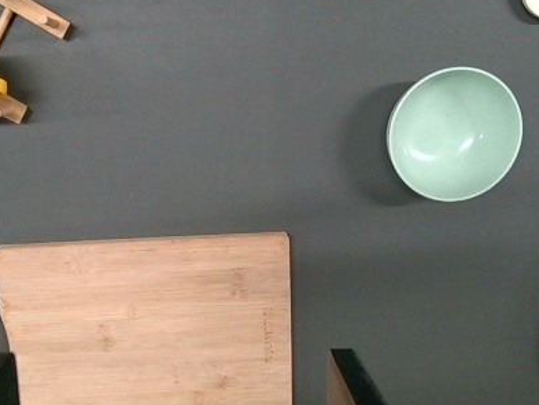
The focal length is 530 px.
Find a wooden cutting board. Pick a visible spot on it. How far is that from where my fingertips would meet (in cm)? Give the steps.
Where the fingertips would meet: at (175, 385), depth ≈ 16.4 cm
Wooden cutting board: at (144, 335), depth ≈ 60.9 cm
Forward = object depth − fingertip depth = 60.9 − 16.4 = 44.5 cm
Right of the fingertips ≈ -6.3 cm
Down from the fingertips ≈ 11.1 cm
Total distance = √(forward² + right² + down²) = √(44.5² + (-6.3)² + 11.1²) = 46.3 cm
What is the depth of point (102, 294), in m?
0.600
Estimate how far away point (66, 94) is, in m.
0.570
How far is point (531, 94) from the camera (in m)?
0.573
